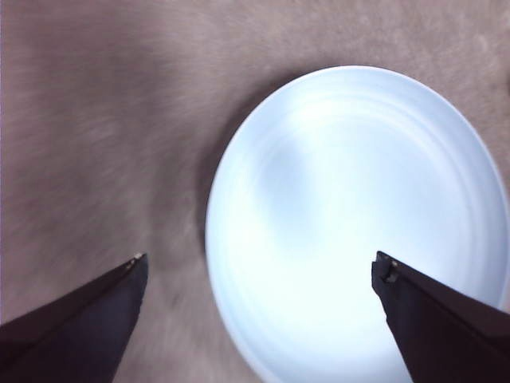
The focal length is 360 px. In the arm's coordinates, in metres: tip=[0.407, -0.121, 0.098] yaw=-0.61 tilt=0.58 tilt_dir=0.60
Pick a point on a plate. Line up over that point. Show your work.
Plate: pixel (358, 231)
Going straight down, the gripper lands at: (229, 262)
Gap right in the image: about 0.087 m
Gap up in the image: about 0.019 m
Image right, in the arm's axes = (cos(yaw), sin(yaw)) = (cos(-0.61), sin(-0.61)) = (0.820, -0.573)
Image up, in the arm's axes = (-sin(yaw), cos(yaw)) = (0.573, 0.820)
Move = gap right * image right + gap up * image up = 0.087 * (0.820, -0.573) + 0.019 * (0.573, 0.820) = (0.082, -0.034) m
New position = tip + move = (0.407, -0.121) + (0.082, -0.034) = (0.489, -0.155) m
Distance to move = sqrt(0.082^2 + (-0.034)^2) = 0.089 m
Lined up before moving (within 0.02 m)? 0.089 >= 0.02, so no
